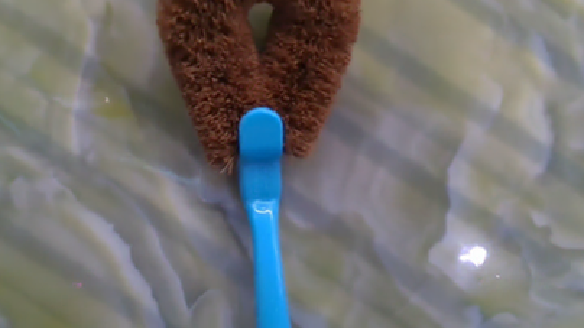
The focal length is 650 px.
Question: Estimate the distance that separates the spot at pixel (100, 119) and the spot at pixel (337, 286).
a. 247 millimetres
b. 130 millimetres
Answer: b

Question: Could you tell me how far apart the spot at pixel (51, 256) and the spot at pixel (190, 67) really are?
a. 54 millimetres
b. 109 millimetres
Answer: b

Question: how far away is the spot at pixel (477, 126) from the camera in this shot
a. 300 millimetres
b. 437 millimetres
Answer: a

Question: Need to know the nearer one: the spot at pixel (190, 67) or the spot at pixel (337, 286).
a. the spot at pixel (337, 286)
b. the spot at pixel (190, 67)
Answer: b

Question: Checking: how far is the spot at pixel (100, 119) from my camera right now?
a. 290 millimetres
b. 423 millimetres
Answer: a

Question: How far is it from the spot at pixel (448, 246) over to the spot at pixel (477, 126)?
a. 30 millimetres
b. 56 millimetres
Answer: b

